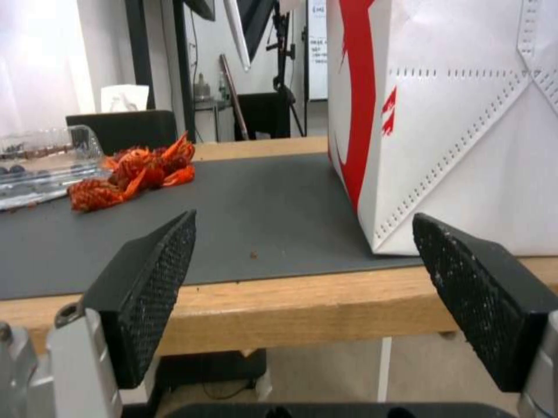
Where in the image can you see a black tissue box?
[122, 128]

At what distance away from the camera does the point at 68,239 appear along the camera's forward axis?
285 mm

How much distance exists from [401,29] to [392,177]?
0.219 feet

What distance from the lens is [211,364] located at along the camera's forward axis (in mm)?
1164

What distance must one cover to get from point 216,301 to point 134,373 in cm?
9.9

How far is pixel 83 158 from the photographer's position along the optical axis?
53.4cm

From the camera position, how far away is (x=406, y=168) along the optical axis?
18.2 cm

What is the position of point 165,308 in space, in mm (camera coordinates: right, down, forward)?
(-40, 26, 97)

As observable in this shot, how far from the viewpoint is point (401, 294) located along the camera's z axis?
173 millimetres

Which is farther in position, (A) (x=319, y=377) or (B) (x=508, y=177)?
(A) (x=319, y=377)

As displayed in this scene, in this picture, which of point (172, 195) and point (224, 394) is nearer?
point (172, 195)

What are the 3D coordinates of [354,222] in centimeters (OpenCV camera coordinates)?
(7.0, 1.0, 27.0)

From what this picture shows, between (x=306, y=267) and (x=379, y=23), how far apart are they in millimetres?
131

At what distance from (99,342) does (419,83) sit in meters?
0.18

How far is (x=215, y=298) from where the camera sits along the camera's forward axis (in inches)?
7.09

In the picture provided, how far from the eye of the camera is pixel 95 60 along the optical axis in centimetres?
78.6

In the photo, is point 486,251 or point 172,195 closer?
point 486,251

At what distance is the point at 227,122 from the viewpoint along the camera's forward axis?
2.41 m
